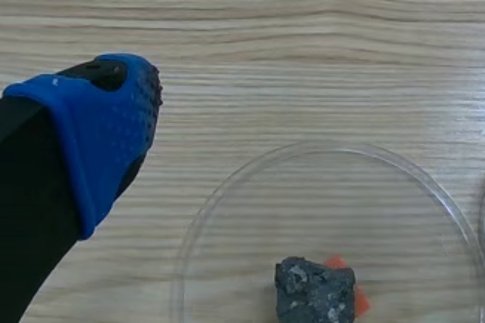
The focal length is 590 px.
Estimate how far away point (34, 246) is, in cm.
8.5
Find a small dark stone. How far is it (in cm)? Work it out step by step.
Position in the image: (315, 294)
Opposite edges: (276, 305), (353, 305)
Size in the image = 353 - 276 = 77 px
Physical size ≈ 2.2 cm
Distance from the camera = focal length · physical size / size in the image = 590 · 2.2 / 77 = 16.9 cm
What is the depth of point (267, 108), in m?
0.206
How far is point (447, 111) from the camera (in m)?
0.202
